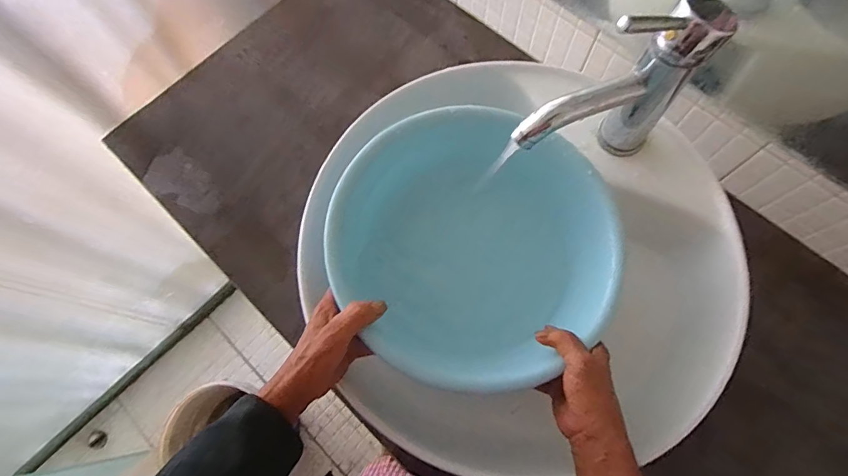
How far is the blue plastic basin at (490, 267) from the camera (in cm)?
46.0
